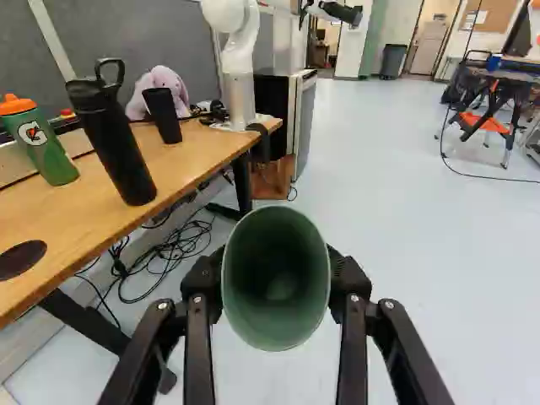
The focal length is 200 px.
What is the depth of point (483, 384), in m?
0.750
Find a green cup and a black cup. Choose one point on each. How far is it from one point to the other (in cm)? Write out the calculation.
Green cup: at (278, 333), depth ≈ 12.8 cm
Black cup: at (162, 115), depth ≈ 67.1 cm
Gap across the image ≈ 55.0 cm
Depth gap = 67.1 − 12.8 = 54.3 cm
Distance = √(gap across the image² + depth gap²) = √(55.0² + 54.3²) = 77.3 cm
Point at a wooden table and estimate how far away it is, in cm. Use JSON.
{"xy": [181, 169], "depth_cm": 60.2}
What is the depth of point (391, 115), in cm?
344.8
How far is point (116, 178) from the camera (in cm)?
42.1
